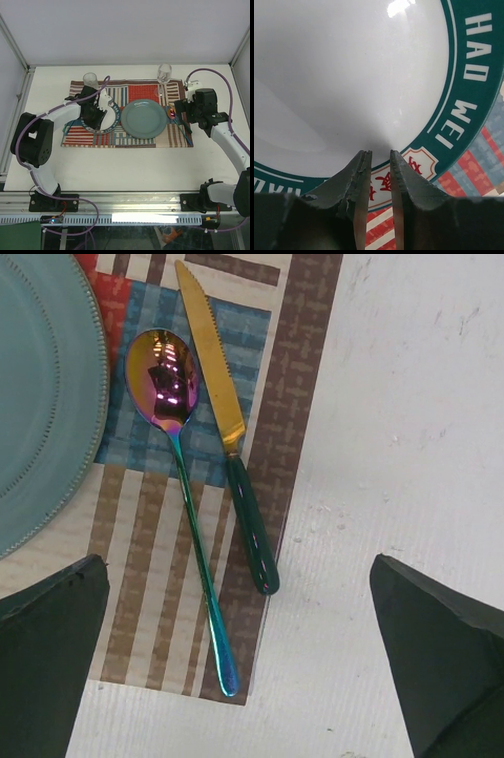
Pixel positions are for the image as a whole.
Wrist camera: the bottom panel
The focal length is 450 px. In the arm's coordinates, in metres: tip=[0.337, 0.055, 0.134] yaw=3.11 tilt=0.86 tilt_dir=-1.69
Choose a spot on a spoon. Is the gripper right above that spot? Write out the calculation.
Spoon: at (159, 380)
Going straight down, the gripper lands at: (220, 534)
Error right in the image ~ -0.034 m
Error up in the image ~ 0.084 m
Image right, in the arm's axes = (cos(yaw), sin(yaw)) = (cos(3.11), sin(3.11)) = (-1.000, 0.032)
Image up, in the arm's axes = (-sin(yaw), cos(yaw)) = (-0.032, -1.000)
Move = error right * image right + error up * image up = -0.034 * (-1.000, 0.032) + 0.084 * (-0.032, -1.000) = (0.031, -0.085) m
New position = tip + move = (0.337, 0.055) + (0.031, -0.085) = (0.368, -0.030) m
Length of the move = sqrt(0.031**2 + (-0.085)**2) = 0.090 m
Lined up (within 0.02 m)? 0.090 >= 0.02, so no
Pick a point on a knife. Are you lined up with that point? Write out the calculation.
Knife: at (212, 359)
Going straight down, the gripper lands at: (220, 534)
Error right in the image ~ -0.005 m
Error up in the image ~ 0.101 m
Image right, in the arm's axes = (cos(yaw), sin(yaw)) = (cos(3.11), sin(3.11)) = (-1.000, 0.032)
Image up, in the arm's axes = (-sin(yaw), cos(yaw)) = (-0.032, -1.000)
Move = error right * image right + error up * image up = -0.005 * (-1.000, 0.032) + 0.101 * (-0.032, -1.000) = (0.002, -0.101) m
New position = tip + move = (0.337, 0.055) + (0.002, -0.101) = (0.339, -0.046) m
Length of the move = sqrt(0.002**2 + (-0.101)**2) = 0.101 m
Lined up (within 0.02 m)? 0.101 >= 0.02, so no
